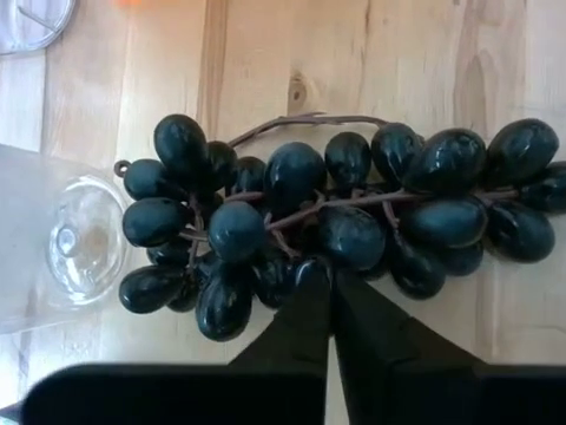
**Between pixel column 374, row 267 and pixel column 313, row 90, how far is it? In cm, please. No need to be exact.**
They're about 8 centimeters apart.

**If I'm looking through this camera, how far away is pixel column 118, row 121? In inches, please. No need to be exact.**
It's roughly 8 inches from the lens.

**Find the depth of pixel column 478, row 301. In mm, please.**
Estimated at 129 millimeters.

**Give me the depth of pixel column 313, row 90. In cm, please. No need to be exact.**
Roughly 16 centimeters.

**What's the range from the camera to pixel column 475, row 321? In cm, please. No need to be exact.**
About 13 centimeters from the camera.

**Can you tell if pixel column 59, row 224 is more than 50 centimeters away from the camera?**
no

